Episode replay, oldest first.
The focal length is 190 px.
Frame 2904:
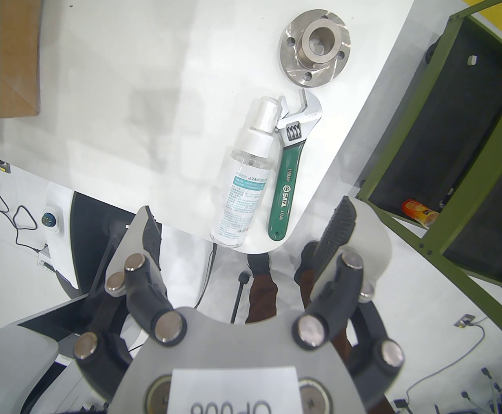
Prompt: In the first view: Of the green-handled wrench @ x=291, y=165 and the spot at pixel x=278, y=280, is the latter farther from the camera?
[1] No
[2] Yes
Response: [2] Yes

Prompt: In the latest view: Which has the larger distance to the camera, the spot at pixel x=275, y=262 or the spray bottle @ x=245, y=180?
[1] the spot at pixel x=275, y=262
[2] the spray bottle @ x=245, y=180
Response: [1] the spot at pixel x=275, y=262

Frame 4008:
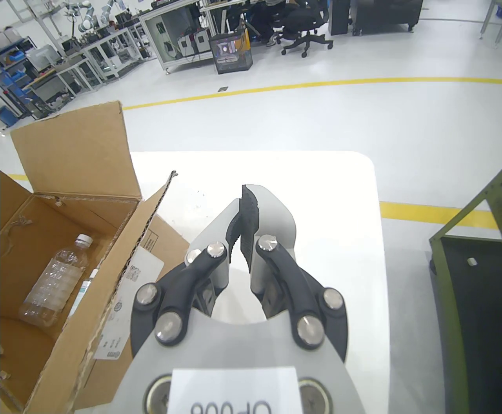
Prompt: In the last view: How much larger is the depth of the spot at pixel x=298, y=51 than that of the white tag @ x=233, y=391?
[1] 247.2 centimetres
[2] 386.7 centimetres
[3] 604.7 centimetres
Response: [1] 247.2 centimetres

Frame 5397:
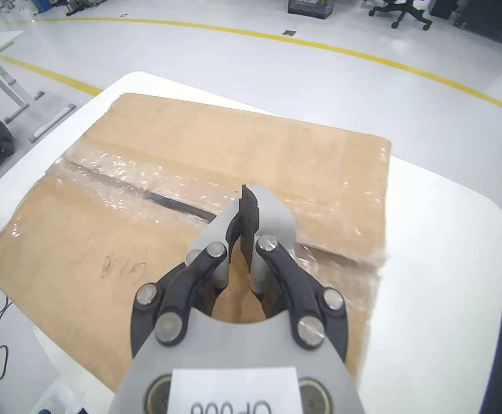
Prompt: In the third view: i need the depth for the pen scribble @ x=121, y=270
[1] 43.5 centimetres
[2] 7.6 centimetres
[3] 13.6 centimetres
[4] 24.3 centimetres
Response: [3] 13.6 centimetres

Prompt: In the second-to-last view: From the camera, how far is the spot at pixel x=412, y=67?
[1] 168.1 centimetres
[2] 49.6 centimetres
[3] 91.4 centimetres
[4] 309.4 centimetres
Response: [1] 168.1 centimetres

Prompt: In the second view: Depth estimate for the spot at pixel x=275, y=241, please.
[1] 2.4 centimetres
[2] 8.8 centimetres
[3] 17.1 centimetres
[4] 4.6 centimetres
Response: [2] 8.8 centimetres

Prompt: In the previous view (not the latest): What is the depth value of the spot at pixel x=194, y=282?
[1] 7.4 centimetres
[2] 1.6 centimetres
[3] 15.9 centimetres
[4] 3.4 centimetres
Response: [1] 7.4 centimetres

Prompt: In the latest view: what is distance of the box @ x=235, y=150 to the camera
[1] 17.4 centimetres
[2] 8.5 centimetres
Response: [1] 17.4 centimetres

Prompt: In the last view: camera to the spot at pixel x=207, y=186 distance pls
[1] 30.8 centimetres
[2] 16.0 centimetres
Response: [2] 16.0 centimetres

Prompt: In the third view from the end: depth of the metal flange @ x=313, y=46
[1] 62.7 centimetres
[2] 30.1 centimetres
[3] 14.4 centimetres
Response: [3] 14.4 centimetres

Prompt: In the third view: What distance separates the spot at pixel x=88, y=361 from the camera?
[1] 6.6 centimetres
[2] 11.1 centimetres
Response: [2] 11.1 centimetres

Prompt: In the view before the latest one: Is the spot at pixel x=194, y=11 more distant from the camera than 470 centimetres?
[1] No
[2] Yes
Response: [1] No

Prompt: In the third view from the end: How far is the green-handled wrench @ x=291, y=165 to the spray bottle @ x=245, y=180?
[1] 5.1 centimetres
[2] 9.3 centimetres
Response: [1] 5.1 centimetres

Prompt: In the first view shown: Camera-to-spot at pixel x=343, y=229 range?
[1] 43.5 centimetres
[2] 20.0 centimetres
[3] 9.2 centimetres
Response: [3] 9.2 centimetres

